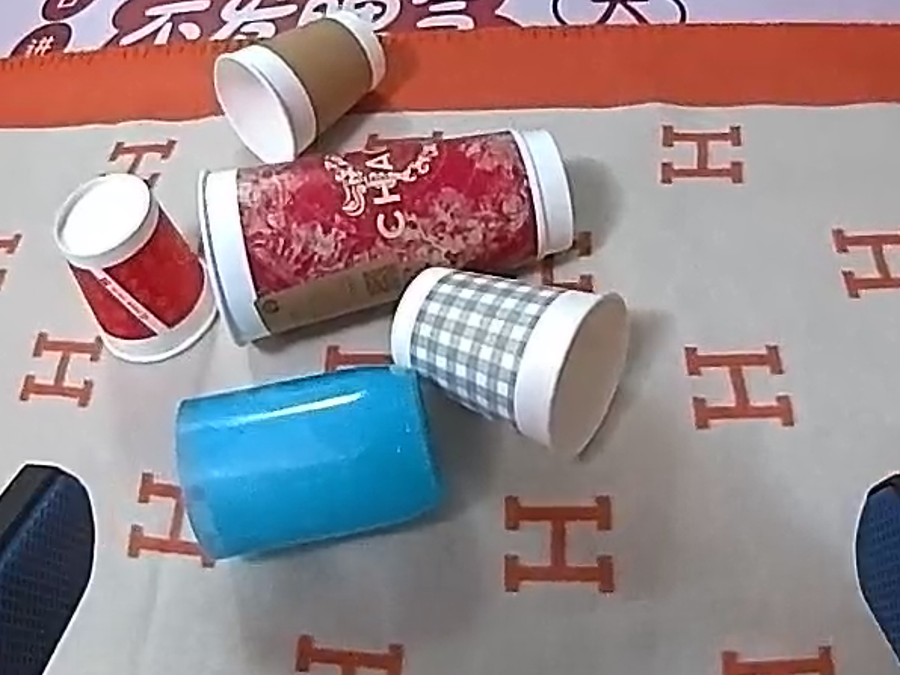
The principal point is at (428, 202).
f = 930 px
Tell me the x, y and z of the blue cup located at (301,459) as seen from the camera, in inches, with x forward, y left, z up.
(14.4, 2.7, -3.8)
